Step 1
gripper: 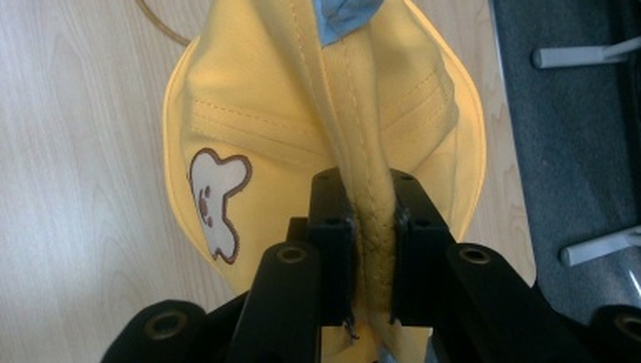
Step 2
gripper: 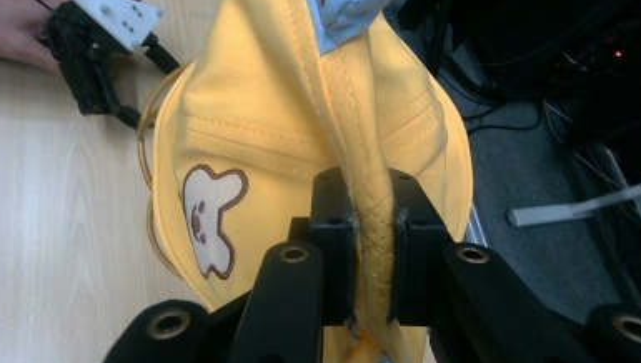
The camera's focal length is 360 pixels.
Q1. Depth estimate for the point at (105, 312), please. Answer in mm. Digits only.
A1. 350

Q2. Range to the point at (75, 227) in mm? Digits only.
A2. 367

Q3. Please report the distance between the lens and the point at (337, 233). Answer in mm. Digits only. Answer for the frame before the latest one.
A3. 78

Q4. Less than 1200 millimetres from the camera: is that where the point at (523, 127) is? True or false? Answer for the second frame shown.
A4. False.

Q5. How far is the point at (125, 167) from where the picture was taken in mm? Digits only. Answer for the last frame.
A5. 405

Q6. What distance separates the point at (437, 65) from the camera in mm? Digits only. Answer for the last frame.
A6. 1466

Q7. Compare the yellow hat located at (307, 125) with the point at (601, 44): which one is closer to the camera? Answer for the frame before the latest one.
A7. yellow hat located at (307, 125)

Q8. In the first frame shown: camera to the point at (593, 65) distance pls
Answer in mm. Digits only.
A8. 1415

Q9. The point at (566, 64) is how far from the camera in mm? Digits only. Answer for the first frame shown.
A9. 1311

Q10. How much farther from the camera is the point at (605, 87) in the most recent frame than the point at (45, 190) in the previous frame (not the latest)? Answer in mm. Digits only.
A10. 1275

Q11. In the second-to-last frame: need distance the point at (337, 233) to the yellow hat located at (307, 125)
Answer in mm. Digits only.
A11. 56

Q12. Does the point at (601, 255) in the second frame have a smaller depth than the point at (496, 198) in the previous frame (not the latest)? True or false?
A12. False.

